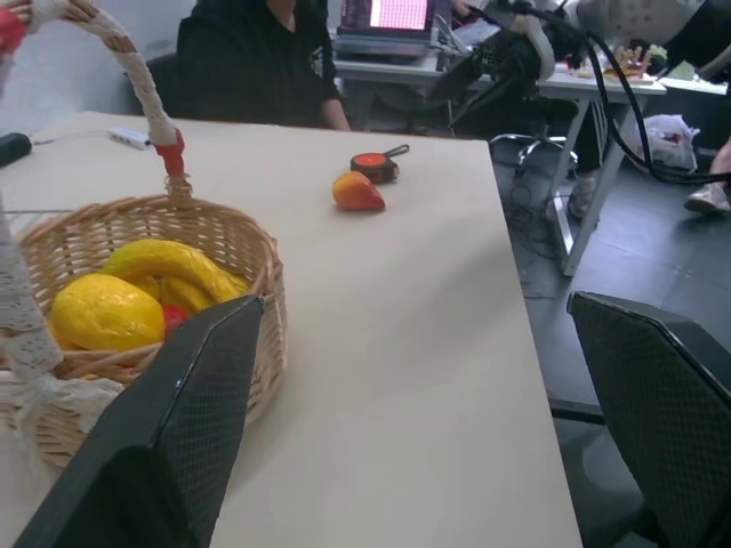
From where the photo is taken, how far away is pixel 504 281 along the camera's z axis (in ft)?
1.54

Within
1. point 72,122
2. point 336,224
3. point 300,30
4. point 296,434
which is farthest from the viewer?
point 300,30

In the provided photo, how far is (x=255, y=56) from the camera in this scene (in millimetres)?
984

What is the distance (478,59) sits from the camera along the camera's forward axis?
1.363 ft

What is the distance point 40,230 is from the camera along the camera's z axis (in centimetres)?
30.6

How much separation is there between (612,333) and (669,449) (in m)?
0.02

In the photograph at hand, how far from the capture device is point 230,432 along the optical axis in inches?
3.13

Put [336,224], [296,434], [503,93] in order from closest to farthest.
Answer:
[296,434]
[503,93]
[336,224]

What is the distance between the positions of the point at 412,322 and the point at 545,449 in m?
0.15

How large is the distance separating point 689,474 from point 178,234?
0.38 m

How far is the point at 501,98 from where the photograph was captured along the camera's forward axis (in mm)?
406

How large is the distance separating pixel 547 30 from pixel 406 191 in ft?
0.94

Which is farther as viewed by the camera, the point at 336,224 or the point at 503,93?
the point at 336,224

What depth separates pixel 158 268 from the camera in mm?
313

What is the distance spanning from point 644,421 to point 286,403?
28.6 cm

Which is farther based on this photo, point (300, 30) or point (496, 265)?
point (300, 30)

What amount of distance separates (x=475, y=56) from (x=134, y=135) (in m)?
0.62

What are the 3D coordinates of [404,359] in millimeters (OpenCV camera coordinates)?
(33, 70, 376)

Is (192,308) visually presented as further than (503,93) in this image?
No

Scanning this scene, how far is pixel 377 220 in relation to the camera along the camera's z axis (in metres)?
0.57

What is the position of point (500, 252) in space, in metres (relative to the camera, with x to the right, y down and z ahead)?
(0.156, -0.026, 0.515)

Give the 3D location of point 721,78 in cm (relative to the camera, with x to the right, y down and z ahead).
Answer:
(31.0, -17.2, 38.4)

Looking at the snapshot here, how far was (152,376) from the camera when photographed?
0.07m
